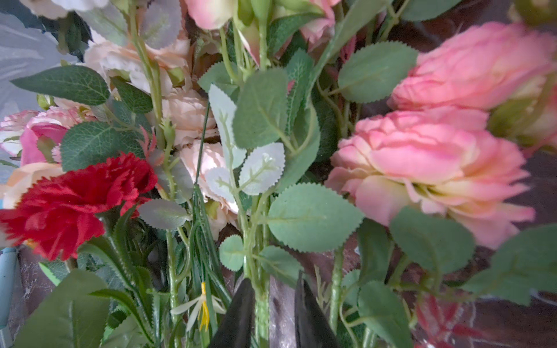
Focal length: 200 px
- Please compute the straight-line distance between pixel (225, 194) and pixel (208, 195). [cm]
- Approx. 2.5 centimeters.
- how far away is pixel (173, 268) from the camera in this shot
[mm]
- Approx. 147 millimeters.
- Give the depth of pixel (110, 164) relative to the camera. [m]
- Approx. 0.119 meters.
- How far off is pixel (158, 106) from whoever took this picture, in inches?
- Approx. 5.5 inches.
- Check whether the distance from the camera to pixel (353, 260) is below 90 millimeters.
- Nope.
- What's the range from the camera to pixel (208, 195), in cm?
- Approx. 13.5 centimeters.
